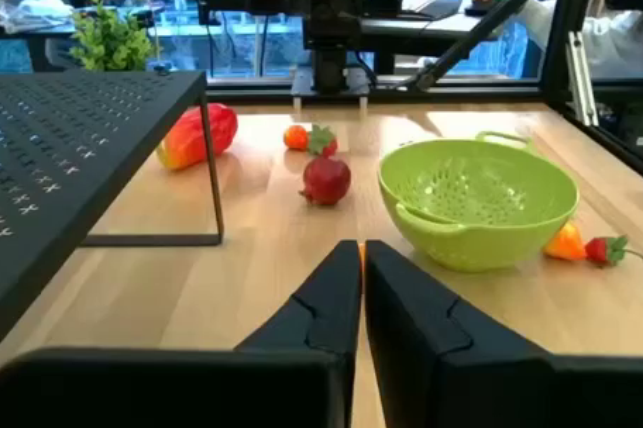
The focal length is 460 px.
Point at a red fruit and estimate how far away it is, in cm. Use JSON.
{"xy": [326, 175], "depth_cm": 44.9}
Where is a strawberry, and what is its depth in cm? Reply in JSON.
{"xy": [322, 140], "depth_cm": 56.1}
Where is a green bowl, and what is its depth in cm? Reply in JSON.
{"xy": [478, 197], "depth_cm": 39.1}
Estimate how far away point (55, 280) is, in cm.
36.5
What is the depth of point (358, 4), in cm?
52.8
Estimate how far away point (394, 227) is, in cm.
42.7
